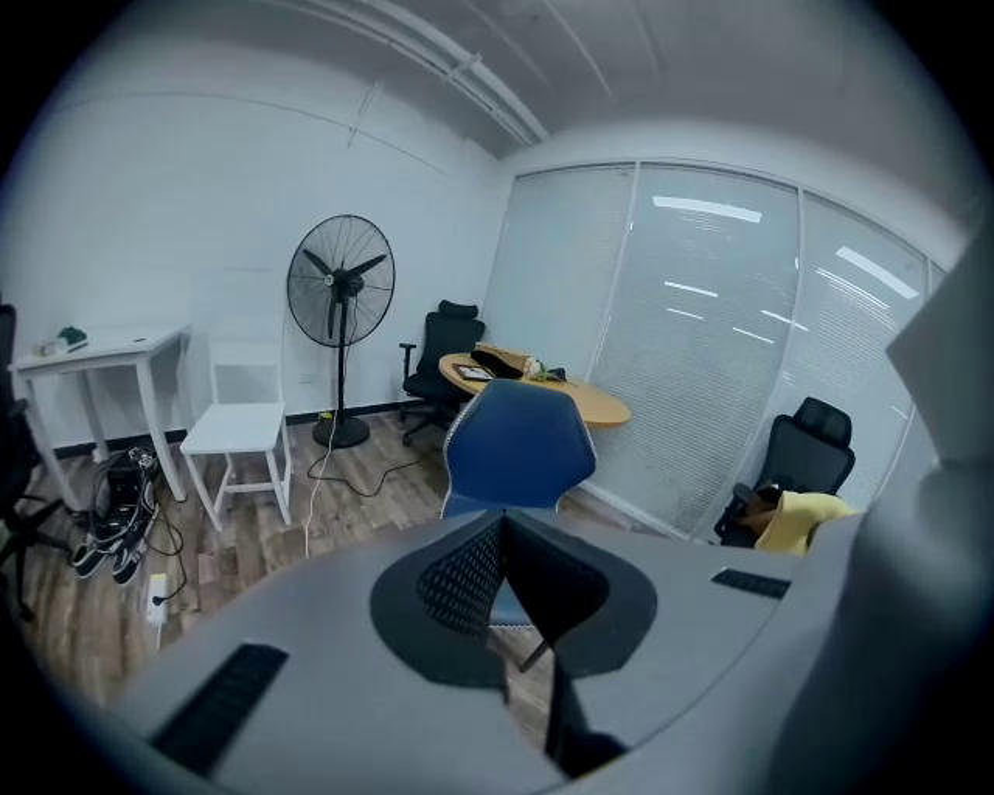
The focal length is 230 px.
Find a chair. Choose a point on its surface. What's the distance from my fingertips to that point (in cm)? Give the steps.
Where the fingertips would meet: pixel (514, 502), depth: about 11.0 cm
Chair: pixel (519, 449), depth: about 68.0 cm
Ahead = object depth - fingertip depth = 68.0 - 11.0 = 57.0 cm
Right of the fingertips: about 5.3 cm
Down from the fingertips: about 10.9 cm
Straight-line distance = sqrt(ahead^2 + right^2 + down^2) = sqrt(57.0^2 + 5.3^2 + 10.9^2) = 58.3 cm
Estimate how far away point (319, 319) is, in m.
1.167
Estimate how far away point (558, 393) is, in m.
0.708
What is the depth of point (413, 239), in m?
1.542
